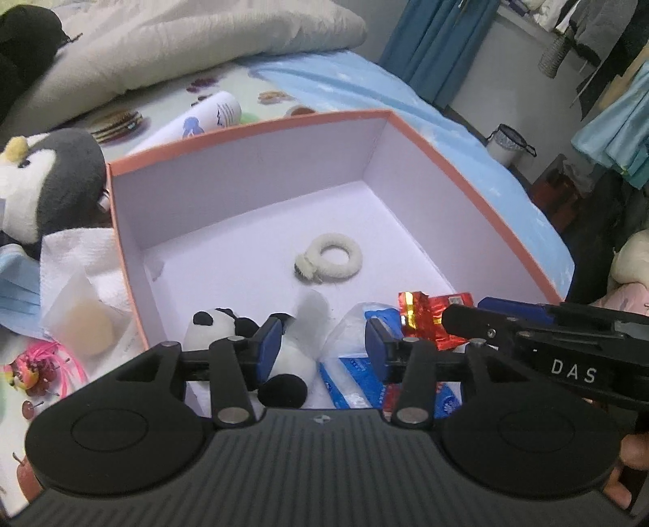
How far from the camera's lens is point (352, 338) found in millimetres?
240

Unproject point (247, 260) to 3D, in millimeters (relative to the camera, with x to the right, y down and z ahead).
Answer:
(-78, 5, 302)

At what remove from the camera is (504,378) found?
0.07 m

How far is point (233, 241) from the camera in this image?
0.31 meters

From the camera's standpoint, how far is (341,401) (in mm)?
235

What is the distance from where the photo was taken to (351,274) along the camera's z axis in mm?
319

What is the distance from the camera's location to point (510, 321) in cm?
12.9

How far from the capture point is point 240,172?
0.28 m

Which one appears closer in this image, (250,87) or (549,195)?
(250,87)

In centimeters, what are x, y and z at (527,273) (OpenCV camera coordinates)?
(19.8, 1.8, 24.7)

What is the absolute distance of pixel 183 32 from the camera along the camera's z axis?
1.182 feet

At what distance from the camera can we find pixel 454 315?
162 mm

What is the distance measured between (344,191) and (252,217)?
12.7cm

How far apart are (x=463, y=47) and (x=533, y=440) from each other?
7.240ft

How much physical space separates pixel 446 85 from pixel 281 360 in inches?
87.08

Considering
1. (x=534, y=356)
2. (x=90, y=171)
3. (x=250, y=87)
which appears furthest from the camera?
(x=250, y=87)

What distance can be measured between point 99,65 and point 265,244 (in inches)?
14.64

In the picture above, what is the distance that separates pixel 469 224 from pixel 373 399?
19.8 centimetres

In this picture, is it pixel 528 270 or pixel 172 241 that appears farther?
pixel 172 241

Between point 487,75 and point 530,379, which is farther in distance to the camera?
point 487,75

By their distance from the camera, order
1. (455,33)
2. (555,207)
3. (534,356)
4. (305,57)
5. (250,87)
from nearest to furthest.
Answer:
(534,356) → (250,87) → (305,57) → (555,207) → (455,33)

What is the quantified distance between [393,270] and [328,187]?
134 mm

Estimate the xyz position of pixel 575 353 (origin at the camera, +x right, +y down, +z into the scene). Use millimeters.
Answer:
(101, 40, 85)
